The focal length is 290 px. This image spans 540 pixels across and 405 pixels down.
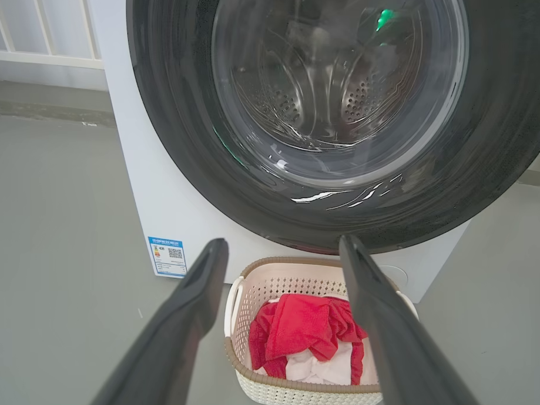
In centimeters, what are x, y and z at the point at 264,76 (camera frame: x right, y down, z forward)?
(-0.7, -18.0, 41.3)

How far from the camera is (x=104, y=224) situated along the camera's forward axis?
0.738 meters

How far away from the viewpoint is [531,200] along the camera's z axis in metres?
1.148

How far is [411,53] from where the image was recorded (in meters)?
0.373

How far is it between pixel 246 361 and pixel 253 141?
38.5 centimetres

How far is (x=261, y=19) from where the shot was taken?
37.2 centimetres

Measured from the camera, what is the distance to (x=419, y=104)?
39.6cm

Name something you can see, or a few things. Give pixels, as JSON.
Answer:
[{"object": "perforated steel drum", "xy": [329, 96]}]

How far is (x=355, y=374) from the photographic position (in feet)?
1.561

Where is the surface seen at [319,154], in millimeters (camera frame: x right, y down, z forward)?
(83, -79, 468)

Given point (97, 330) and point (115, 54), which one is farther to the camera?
point (97, 330)

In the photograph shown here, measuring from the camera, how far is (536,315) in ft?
2.162

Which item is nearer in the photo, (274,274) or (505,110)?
(505,110)

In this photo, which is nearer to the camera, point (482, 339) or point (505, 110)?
point (505, 110)

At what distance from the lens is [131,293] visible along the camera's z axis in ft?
1.962

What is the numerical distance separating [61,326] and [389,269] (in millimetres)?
627

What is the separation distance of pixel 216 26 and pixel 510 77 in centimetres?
36.0

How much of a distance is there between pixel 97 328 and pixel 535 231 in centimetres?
138.8
